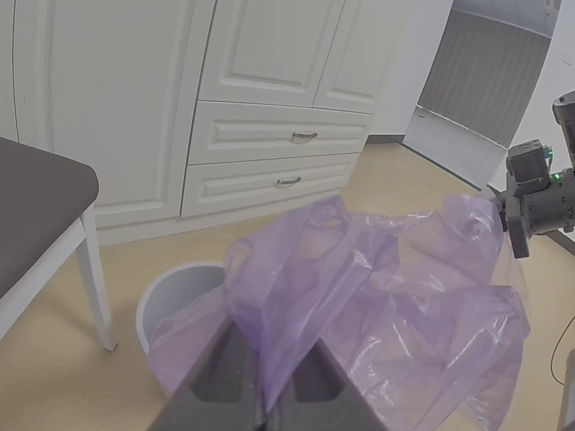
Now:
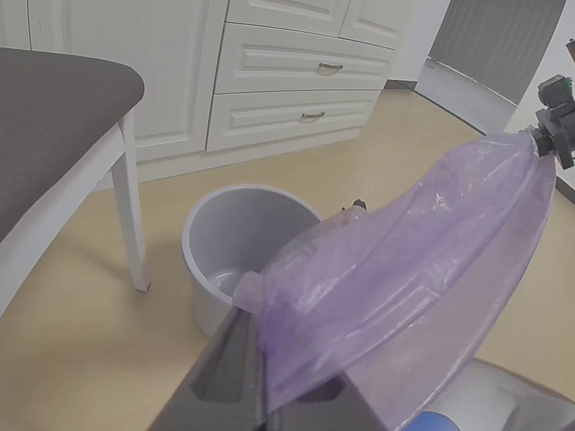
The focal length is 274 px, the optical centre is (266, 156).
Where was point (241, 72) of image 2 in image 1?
[214, 145]
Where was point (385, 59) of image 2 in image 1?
[362, 123]
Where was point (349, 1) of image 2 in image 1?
[322, 73]
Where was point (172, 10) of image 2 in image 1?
[146, 90]
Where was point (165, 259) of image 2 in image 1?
[134, 322]
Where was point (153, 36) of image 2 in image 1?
[128, 114]
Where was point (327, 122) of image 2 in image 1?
[304, 187]
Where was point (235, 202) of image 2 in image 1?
[193, 277]
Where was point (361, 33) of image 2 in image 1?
[336, 101]
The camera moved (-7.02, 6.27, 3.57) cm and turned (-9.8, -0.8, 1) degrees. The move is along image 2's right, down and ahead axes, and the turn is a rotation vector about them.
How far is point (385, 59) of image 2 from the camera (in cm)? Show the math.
Match in image 1: (362, 123)
Lens distortion: too large to triangulate
Depth ≈ 102.2 cm
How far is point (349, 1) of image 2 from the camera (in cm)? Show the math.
Match in image 1: (322, 73)
Lens distortion: too large to triangulate
Depth ≈ 74.3 cm
